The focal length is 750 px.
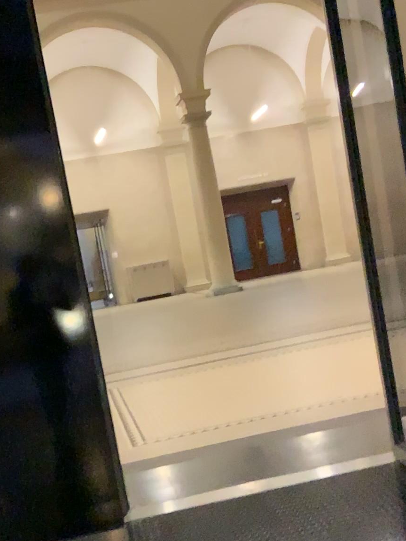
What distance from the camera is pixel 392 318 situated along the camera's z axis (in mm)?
3696

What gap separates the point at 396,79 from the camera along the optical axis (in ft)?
9.69

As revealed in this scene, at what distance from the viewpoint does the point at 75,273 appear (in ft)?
10.3

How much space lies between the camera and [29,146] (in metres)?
3.02

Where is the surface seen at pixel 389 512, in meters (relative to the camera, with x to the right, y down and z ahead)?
(0.76, 0.99, 3.06)

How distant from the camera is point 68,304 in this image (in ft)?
10.1

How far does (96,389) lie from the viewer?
123 inches

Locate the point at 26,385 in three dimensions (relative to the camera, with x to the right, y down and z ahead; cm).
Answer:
(-72, 47, 302)

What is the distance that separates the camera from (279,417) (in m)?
4.84

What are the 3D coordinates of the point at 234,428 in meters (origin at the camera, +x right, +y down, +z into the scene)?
(0.20, 1.01, 4.76)

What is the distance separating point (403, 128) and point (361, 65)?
204cm

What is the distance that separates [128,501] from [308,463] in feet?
3.11

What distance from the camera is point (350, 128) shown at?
143 inches

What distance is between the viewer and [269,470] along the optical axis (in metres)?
3.85
